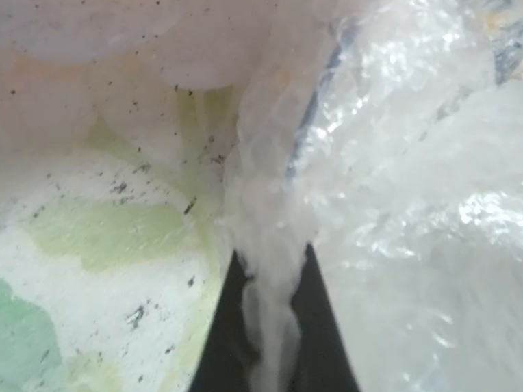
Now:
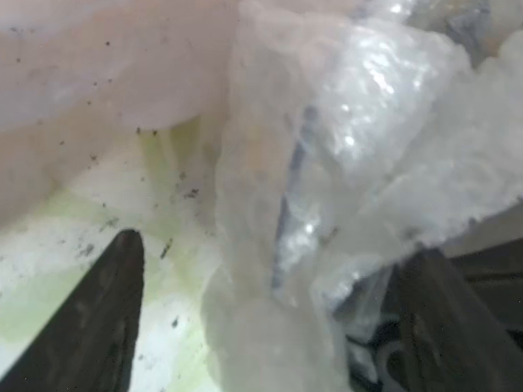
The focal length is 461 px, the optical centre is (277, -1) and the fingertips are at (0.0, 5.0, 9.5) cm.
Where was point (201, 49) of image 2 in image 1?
[239, 25]
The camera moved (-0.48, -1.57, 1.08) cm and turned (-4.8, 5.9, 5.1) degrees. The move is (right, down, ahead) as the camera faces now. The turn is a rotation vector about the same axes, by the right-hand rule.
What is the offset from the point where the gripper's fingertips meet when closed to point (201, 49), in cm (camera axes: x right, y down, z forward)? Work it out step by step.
Match in image 1: (239, 25)
Lens distortion: small
With the camera's turn undone = (239, 25) rotated by (4.8, -5.9, -5.1) degrees = (192, -8)
Shift in y = -8 - 49 = -57 px
Pixels from centre = -8 - (-1) = -7 px
Depth = (focal length × move down - pixels from centre × move ahead) / shift = (461 × (-1.57) - (-7) × 1.08) / (-57) = (-723.77 - (-7.56)) / (-57) = -716.21 / (-57) = 12.6 cm
Right of the camera = (x - centre x) × depth / focal length = (201 - 277) × 12.6 / 461 = -2.1 cm
Down from the camera = (y - centre y) × depth / focal length = (49 - (-1)) × 12.6 / 461 = 1.4 cm
Offset = (right, down, depth) - fingertips = (-2.1, 1.4, 12.6) - (0.0, 5.0, 9.5) = (-2.1, -3.6, 3.1) cm
Is that point where the fingertips would close? no
